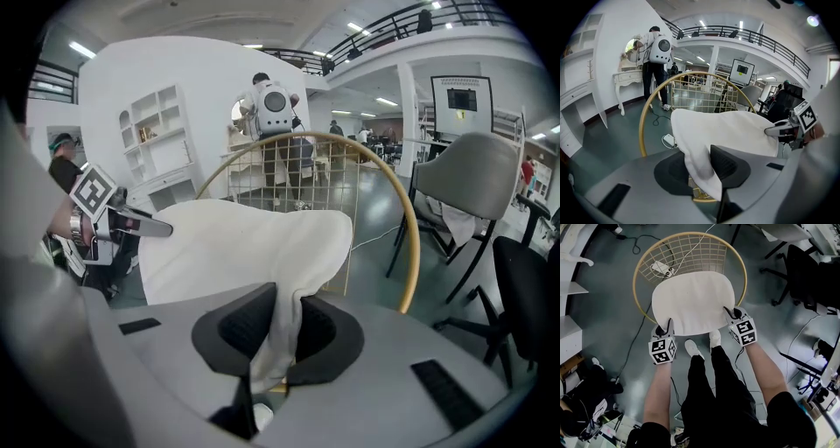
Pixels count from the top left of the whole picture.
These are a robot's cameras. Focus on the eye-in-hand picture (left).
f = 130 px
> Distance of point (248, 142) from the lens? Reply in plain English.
The distance from the camera to point (248, 142) is 1.49 metres.
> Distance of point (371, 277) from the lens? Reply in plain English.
The distance from the camera to point (371, 277) is 0.65 metres.
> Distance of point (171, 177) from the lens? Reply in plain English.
The distance from the camera to point (171, 177) is 1.17 metres.
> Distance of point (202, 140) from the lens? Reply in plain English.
The distance from the camera to point (202, 140) is 1.49 metres.
